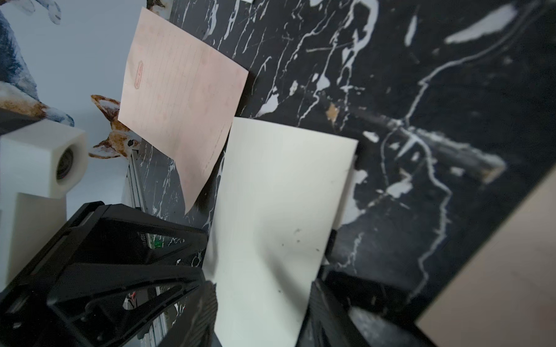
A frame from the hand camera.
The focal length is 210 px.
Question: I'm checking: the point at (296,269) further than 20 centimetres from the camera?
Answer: no

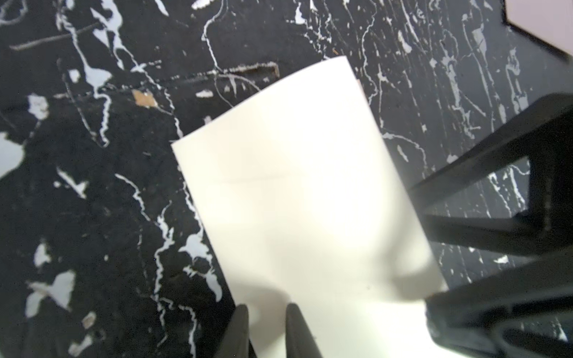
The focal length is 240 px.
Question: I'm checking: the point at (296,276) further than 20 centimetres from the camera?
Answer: no

